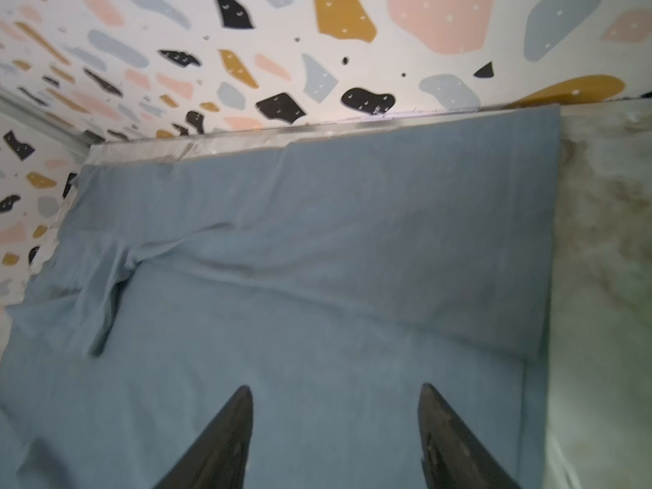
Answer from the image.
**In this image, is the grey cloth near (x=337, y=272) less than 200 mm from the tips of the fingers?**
Yes.

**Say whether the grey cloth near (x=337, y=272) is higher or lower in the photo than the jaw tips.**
Higher.

